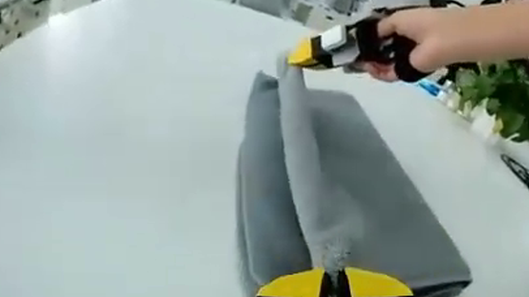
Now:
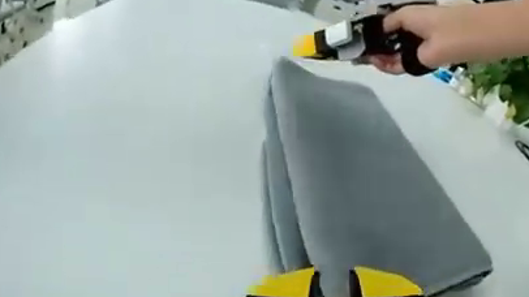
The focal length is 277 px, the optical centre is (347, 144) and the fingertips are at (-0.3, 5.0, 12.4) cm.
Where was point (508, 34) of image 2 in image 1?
[504, 35]
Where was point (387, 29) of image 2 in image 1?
[382, 33]
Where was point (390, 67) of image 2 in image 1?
[383, 74]
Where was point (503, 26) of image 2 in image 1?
[498, 27]
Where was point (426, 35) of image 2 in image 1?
[420, 39]
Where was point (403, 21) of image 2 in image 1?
[397, 25]
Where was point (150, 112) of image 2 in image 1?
[136, 112]
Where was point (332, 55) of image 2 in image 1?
[325, 61]
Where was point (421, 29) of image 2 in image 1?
[415, 32]
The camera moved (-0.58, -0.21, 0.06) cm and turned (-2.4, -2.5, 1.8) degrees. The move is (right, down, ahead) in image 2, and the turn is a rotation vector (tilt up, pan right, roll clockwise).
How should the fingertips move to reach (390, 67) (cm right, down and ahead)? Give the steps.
Same point in image 1: (383, 74)
Lens distortion: small
Corrected for the turn = (383, 74) rotated by (2.4, 2.5, -1.8) degrees = (393, 60)
Parallax in y = 60 − 67 = -7 px, too small to triangulate
Estimated depth ≈ 30.5 cm
Right of the camera ≈ 4.9 cm
Down from the camera ≈ -8.8 cm
From the fingertips = (right, down, depth) − fingertips = (4.9, -8.8, 30.5) − (-0.3, 5.0, 12.4) = (5.2, -13.8, 18.1) cm
Between the fingers? no
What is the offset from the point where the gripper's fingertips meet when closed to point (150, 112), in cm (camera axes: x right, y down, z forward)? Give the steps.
Same point in image 1: (136, 112)
Lens distortion: too large to triangulate
Estimated depth ≈ 22.4 cm
Right of the camera ≈ -19.7 cm
Down from the camera ≈ -3.1 cm
From the fingertips = (right, down, depth) − fingertips = (-19.7, -3.1, 22.4) − (-0.3, 5.0, 12.4) = (-19.4, -8.1, 10.0) cm
Between the fingers? no
